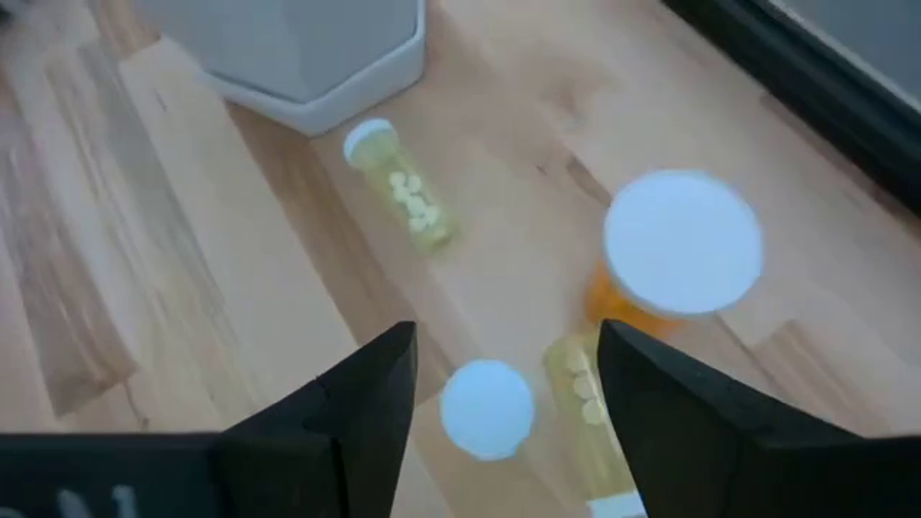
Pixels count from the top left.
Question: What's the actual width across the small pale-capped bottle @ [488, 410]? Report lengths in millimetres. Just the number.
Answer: 27

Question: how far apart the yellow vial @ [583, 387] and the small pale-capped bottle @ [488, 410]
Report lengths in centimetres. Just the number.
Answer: 6.9

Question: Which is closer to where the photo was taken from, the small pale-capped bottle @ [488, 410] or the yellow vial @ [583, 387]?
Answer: small pale-capped bottle

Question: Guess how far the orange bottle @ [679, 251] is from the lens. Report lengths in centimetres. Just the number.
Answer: 13.3

